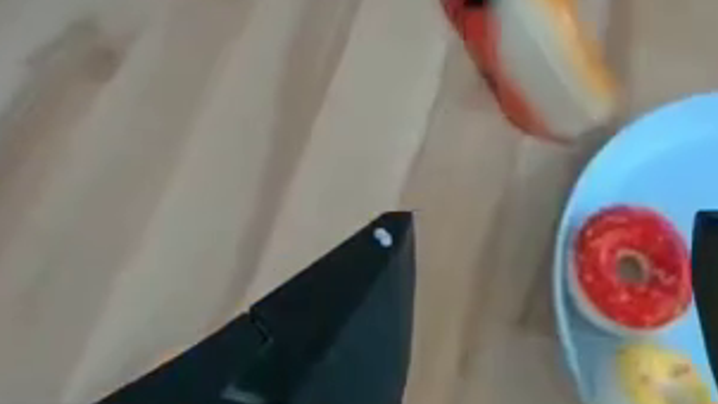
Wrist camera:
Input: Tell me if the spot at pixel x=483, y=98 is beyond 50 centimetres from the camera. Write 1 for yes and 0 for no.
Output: 0
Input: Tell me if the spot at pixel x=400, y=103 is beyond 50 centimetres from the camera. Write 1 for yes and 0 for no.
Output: 0
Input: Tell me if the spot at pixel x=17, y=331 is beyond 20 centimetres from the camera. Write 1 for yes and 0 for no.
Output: 1
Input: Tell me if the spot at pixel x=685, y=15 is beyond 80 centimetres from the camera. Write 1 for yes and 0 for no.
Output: 0
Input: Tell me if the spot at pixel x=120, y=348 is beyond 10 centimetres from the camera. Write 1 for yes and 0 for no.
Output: 1
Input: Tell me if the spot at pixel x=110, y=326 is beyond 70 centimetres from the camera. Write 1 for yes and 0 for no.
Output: 0
